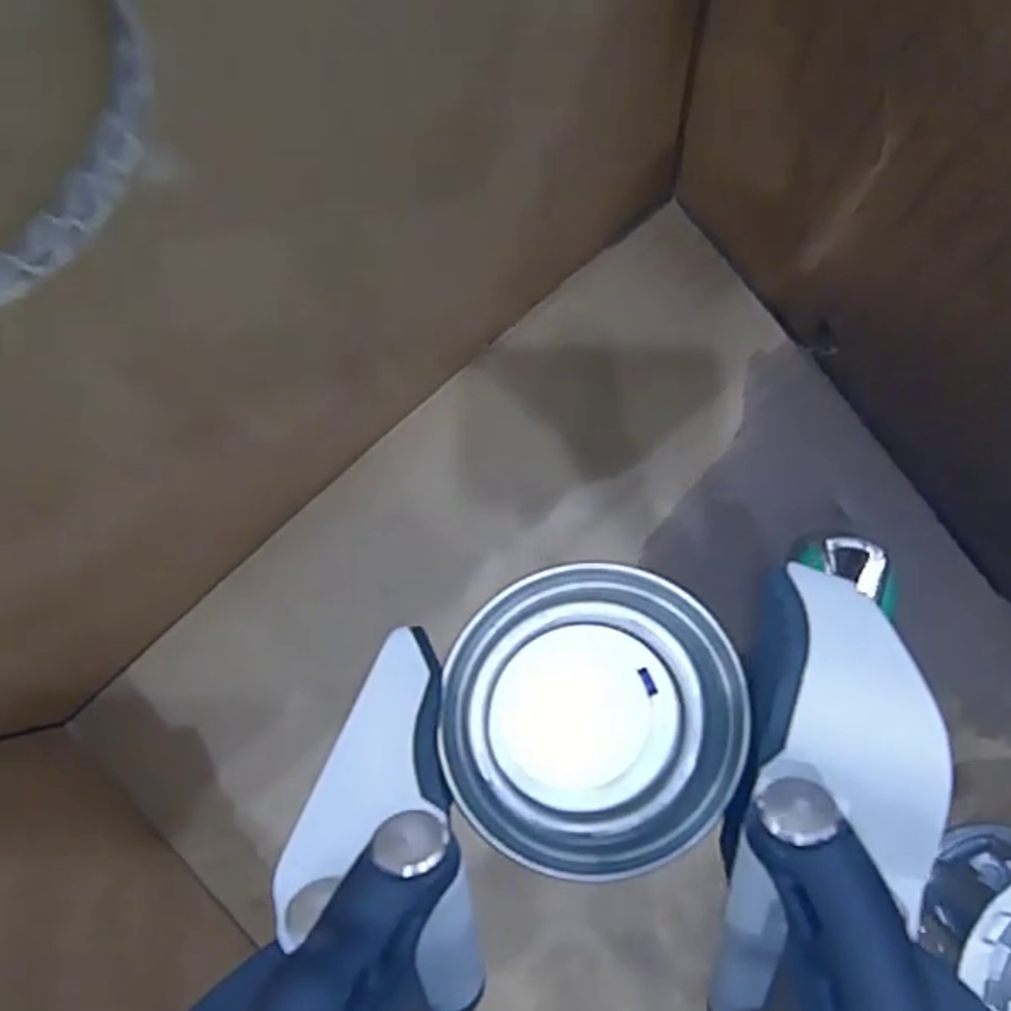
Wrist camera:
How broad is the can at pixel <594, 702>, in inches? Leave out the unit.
1.5
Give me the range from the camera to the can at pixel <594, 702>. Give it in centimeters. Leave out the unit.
10.3
